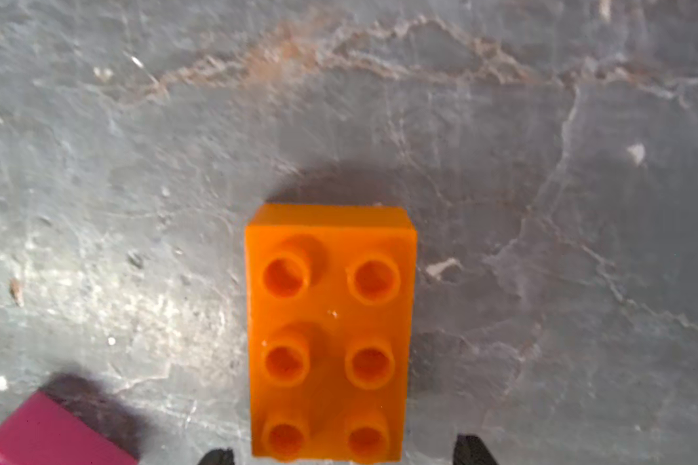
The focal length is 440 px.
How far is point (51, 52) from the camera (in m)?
0.092
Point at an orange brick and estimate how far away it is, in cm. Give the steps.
Pixel: (330, 331)
Endpoints: (247, 331), (410, 337)
Apparent size = √((410 - 247)² + (337 - 331)²) = 163 px
True size ≈ 3.1 cm
Depth = focal length × true size / apparent size = 440 × 3.1 / 163 = 8.4 cm
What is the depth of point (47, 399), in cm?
11.2
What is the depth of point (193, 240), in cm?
10.2
